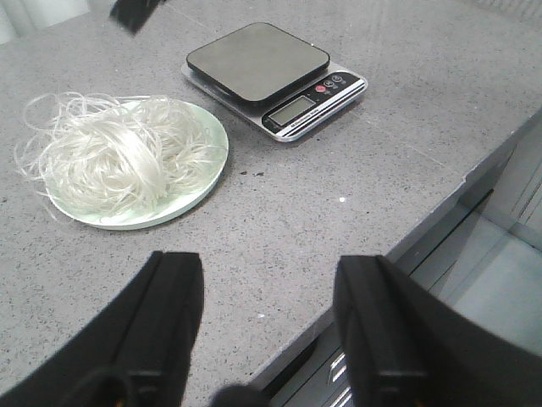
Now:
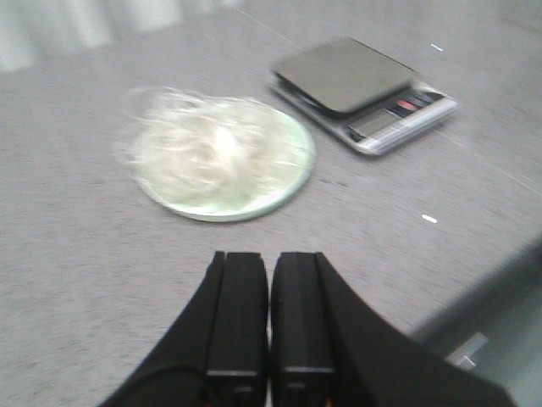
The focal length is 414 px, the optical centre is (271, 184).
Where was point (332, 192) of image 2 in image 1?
[250, 184]
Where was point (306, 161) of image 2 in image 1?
[222, 156]
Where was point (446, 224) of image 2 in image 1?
[357, 202]
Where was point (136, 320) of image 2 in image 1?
[53, 343]
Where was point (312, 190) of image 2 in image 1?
[231, 184]
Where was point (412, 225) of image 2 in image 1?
[327, 209]
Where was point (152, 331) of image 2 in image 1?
hidden
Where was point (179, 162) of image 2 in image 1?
[84, 172]
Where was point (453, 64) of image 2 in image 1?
[365, 40]
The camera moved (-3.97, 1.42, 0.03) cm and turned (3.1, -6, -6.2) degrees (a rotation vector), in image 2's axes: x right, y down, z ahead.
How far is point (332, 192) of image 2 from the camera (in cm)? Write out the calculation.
Match in image 1: (250, 184)
Lens distortion: small
Corrected for the turn = (250, 184) rotated by (-3.1, 6, 6.2) degrees = (292, 206)
Disparity in x = 292 − 332 = -40 px
Pixels from centre = 292 − 271 = 21 px
Depth = (focal length × move right − pixels from centre × move ahead) ÷ disparity = (414 × (-3.97) − 21 × 0.03) ÷ (-40) = (-1643.58 − 0.63) ÷ (-40) = -1644.21 ÷ (-40) = 41.1 cm
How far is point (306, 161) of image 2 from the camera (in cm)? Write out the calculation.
Match in image 1: (222, 156)
Lens distortion: small
Corrected for the turn = (222, 156) rotated by (-3.1, 6, 6.2) degrees = (268, 176)
Disparity in x = 268 − 306 = -38 px
Pixels from centre = 268 − 271 = -3 px
Depth = (focal length × move right − pixels from centre × move ahead) ÷ disparity = (414 × (-3.97) − (-3) × 0.03) ÷ (-38) = (-1643.58 − (-0.09)) ÷ (-38) = -1643.49 ÷ (-38) = 43.2 cm
